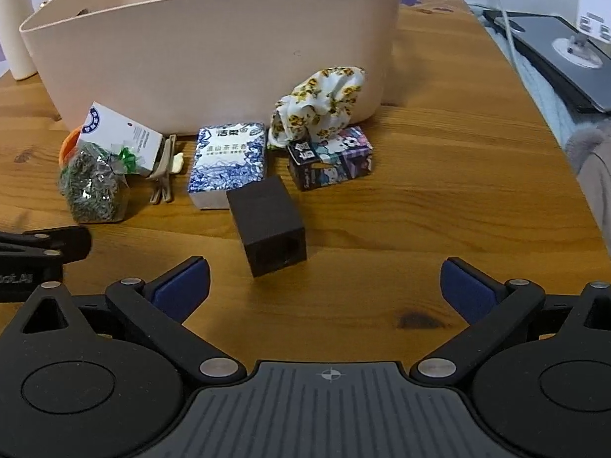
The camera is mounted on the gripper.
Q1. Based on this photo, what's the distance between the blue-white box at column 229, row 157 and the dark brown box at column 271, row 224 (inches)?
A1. Around 2.7 in, point to point.

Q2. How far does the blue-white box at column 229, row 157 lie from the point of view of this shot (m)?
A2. 0.229 m or so.

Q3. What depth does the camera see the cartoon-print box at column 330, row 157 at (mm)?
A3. It's 230 mm away.

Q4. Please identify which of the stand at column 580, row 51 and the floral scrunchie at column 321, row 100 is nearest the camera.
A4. Looks like the floral scrunchie.

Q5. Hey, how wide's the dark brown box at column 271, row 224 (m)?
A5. Somewhere near 0.033 m.

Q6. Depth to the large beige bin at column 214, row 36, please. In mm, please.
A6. Its depth is about 204 mm.

